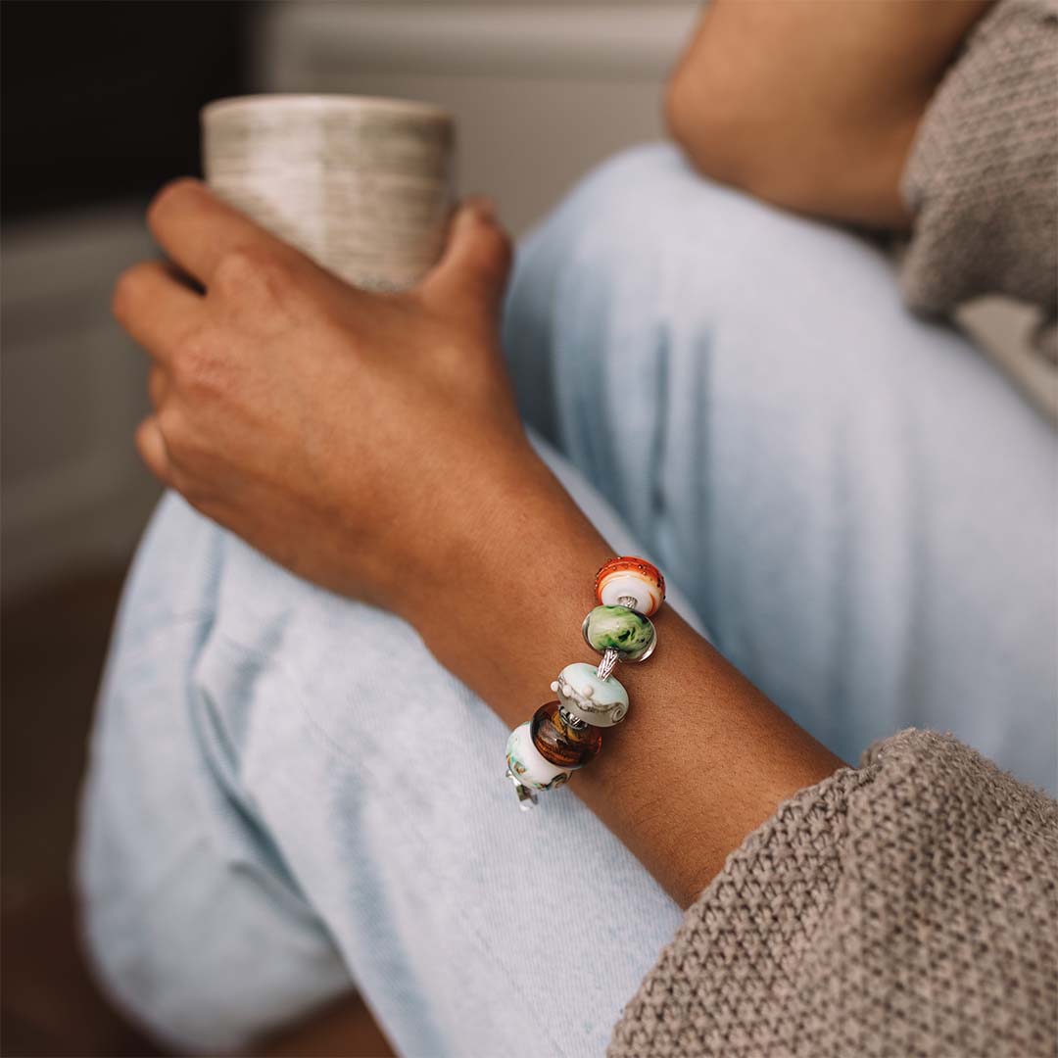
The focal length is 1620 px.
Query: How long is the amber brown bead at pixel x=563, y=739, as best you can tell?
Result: 0.6 inches, roughly.
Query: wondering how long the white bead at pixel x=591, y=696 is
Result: I'd put the white bead at pixel x=591, y=696 at 0.6 inches.
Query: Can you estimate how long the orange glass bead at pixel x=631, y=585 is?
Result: Roughly 0.6 inches at its longest.
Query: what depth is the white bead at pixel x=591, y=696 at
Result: Looks like 13.3 inches.
